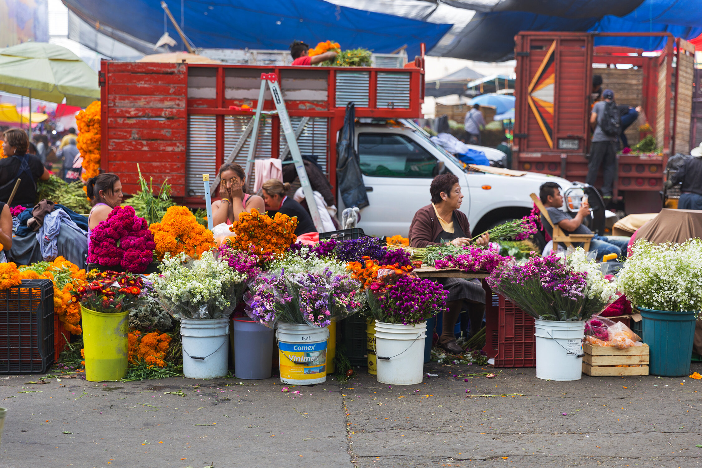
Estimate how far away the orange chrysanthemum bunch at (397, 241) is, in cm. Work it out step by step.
Edges: (385, 239), (409, 241)
True size ≈ 25.9 cm
Size in pixels = √((409 − 385)² + (241 − 239)²) = 24 px
Focal length ≈ 650 px
Distance = focal length × true size ÷ size in pixels = 650 × 25.9 ÷ 24 = 701.5 cm
